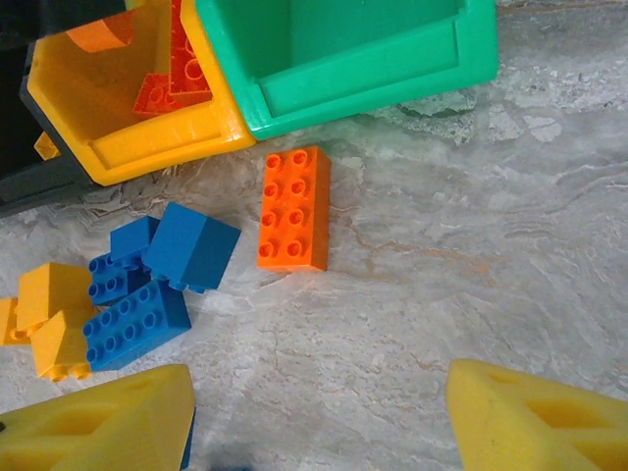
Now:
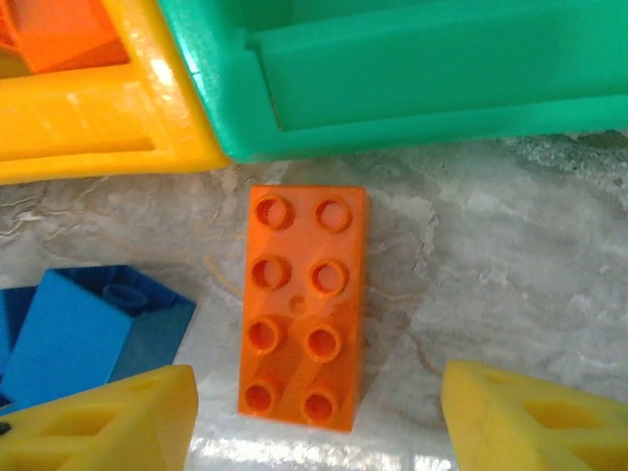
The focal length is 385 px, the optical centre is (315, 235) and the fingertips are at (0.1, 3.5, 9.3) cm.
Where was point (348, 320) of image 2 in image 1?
[309, 206]
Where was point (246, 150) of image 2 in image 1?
[259, 129]
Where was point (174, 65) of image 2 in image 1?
[230, 97]
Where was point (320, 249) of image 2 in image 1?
[295, 175]
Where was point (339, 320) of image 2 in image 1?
[304, 206]
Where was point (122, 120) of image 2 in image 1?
[208, 125]
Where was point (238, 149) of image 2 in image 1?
[256, 130]
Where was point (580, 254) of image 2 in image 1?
[437, 171]
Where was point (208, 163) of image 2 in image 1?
[245, 141]
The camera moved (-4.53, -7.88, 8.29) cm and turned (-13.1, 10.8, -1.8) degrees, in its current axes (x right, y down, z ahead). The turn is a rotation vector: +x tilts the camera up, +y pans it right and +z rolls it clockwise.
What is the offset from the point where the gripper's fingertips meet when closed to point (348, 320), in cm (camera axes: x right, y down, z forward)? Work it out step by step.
Same point in image 1: (309, 206)
Lens distortion: small
Without the rotation = (309, 206) rotated by (13.1, -10.8, 1.8) degrees = (235, 111)
Parallax in y = 111 - 320 = -209 px
Pixels from centre = 111 - 235 = -124 px
Depth = (focal length * move down - pixels from centre * move ahead) / parallax = (385 * (-7.88) - (-124) * 8.29) / (-209) = (-3033.8 - (-1027.96)) / (-209) = -2005.84 / (-209) = 9.6 cm
Right of the camera = (x - centre x) * depth / focal length = (348 - 315) * 9.6 / 385 = 0.8 cm
Down from the camera = (y - centre y) * depth / focal length = (320 - 235) * 9.6 / 385 = 2.1 cm
Offset = (right, down, depth) - fingertips = (0.8, 2.1, 9.6) - (0.1, 3.5, 9.3) = (0.7, -1.4, 0.3) cm
If I closed now, would that point be between the fingertips? maybe
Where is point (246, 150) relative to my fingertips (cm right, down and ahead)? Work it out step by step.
Same point in image 1: (259, 129)
Lens distortion: small
Without the rotation = (259, 129) rotated by (13.1, -10.8, 1.8) degrees = (177, 14)
Parallax in y = 14 - 150 = -136 px
Pixels from centre = 14 - 235 = -221 px
Depth = (focal length * move down - pixels from centre * move ahead) / parallax = (385 * (-7.88) - (-221) * 8.29) / (-136) = (-3033.8 - (-1832.09)) / (-136) = -1201.71 / (-136) = 8.8 cm
Right of the camera = (x - centre x) * depth / focal length = (246 - 315) * 8.8 / 385 = -1.6 cm
Down from the camera = (y - centre y) * depth / focal length = (150 - 235) * 8.8 / 385 = -1.9 cm
Offset = (right, down, depth) - fingertips = (-1.6, -1.9, 8.8) - (0.1, 3.5, 9.3) = (-1.7, -5.4, -0.5) cm
If I closed now, would that point be between the fingertips? no
